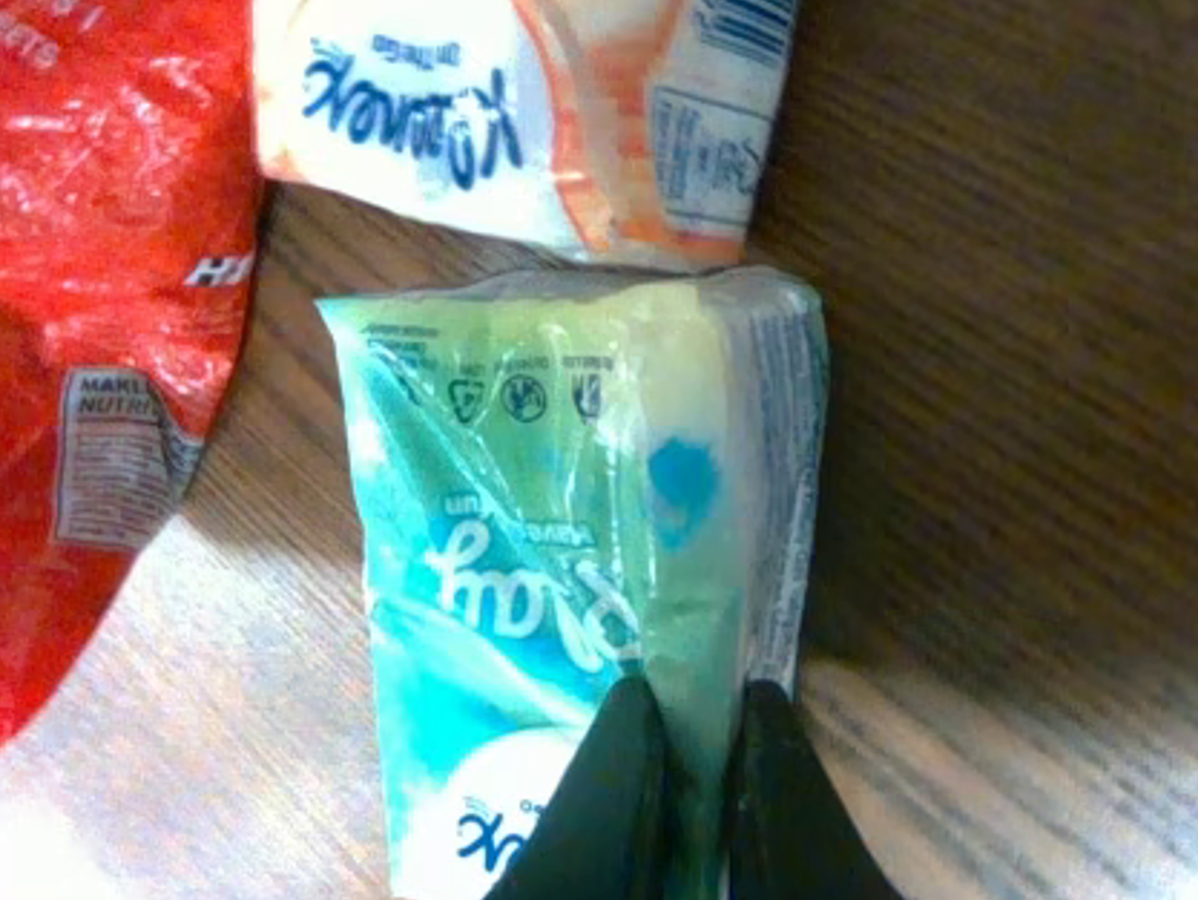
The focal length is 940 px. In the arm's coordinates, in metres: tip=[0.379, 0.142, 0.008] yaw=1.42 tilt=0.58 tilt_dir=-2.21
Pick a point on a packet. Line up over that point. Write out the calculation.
Packet: pixel (581, 409)
Spot straight below the gripper: (766, 662)
Gap right in the image ≈ -0.005 m
Gap up in the image ≈ 0.035 m
Image right, in the arm's axes = (cos(yaw), sin(yaw)) = (cos(1.42), sin(1.42)) = (0.150, 0.989)
Image up, in the arm's axes = (-sin(yaw), cos(yaw)) = (-0.989, 0.150)
Move = gap right × image right + gap up × image up = -0.005 × (0.150, 0.989) + 0.035 × (-0.989, 0.150) = (-0.035, 0.000) m
Goal = tip + move = (0.379, 0.142) + (-0.035, 0.000) = (0.344, 0.142) m
Length of the move = √((-0.035)² + 0.000²) = 0.035 m
Lined up before moving (within 0.02 m)? 0.035 ≥ 0.02, so no
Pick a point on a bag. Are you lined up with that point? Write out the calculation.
Bag: pixel (21, 179)
Spot straight below the gripper: (766, 662)
Gap right in the image ≈ -0.086 m
Gap up in the image ≈ 0.057 m
Image right, in the arm's axes = (cos(yaw), sin(yaw)) = (cos(1.42), sin(1.42)) = (0.150, 0.989)
Image up, in the arm's axes = (-sin(yaw), cos(yaw)) = (-0.989, 0.150)
Move = gap right × image right + gap up × image up = -0.086 × (0.150, 0.989) + 0.057 × (-0.989, 0.150) = (-0.069, -0.077) m
Goal = tip + move = (0.379, 0.142) + (-0.069, -0.077) = (0.310, 0.065) m
Length of the move = √((-0.069)² + (-0.077)²) = 0.103 m
Lined up (within 0.02 m)? 0.103 ≥ 0.02, so no
